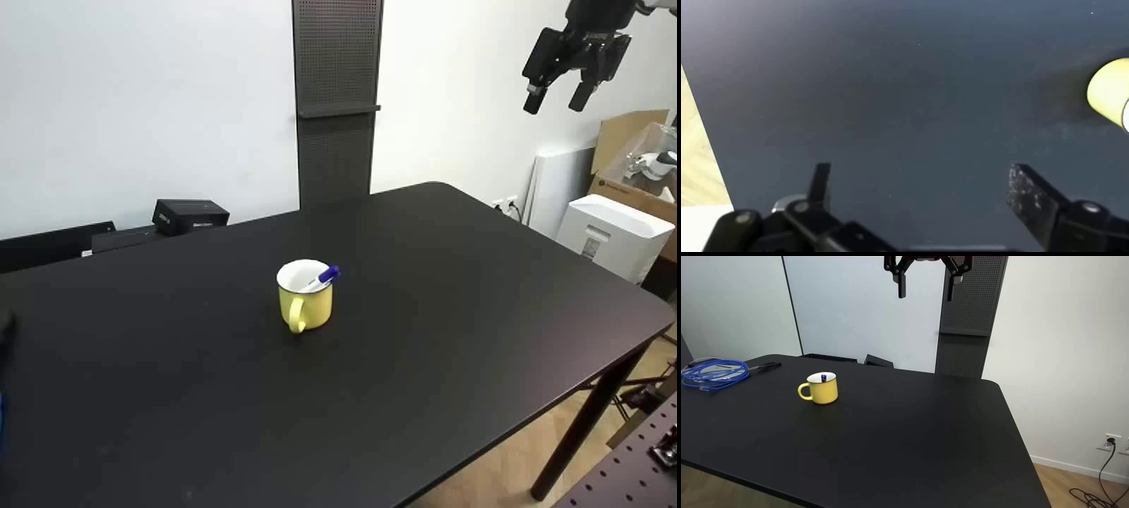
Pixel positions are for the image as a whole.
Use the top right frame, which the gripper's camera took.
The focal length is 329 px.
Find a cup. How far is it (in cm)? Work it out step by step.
Location: (1112, 88)
Endpoints: (1116, 60), (1116, 124)
Span in the image = 124 - 60 = 64 px
True span ≈ 9.6 cm
Distance = focal length * true span / span in the image = 329 * 9.6 / 64 = 49.4 cm
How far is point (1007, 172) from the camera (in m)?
0.577
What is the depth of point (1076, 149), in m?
0.555
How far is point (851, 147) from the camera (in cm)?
55.2
